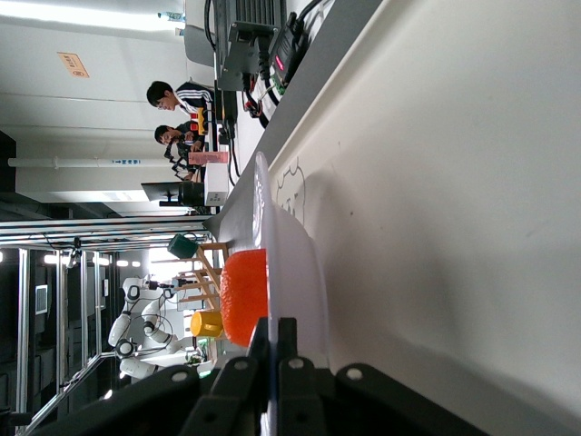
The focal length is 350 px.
### Could you estimate how far the orange at pixel <244, 295> is from the camera in metres? Just the number.
0.201

### For the log: distance between the surface at <405, 124> and the orange at pixel <244, 295> in metres? Just the number.
0.124

### Roughly how far is the surface at <282, 136> from the surface at <374, 132> in the actual scene in metres? Just the number.
0.217

### What distance separates the surface at <374, 132> from the camera in metres? Just the number.
0.188

### If I'm looking through this camera, how far away is the surface at <282, 136> in metres? Just the number.
0.392

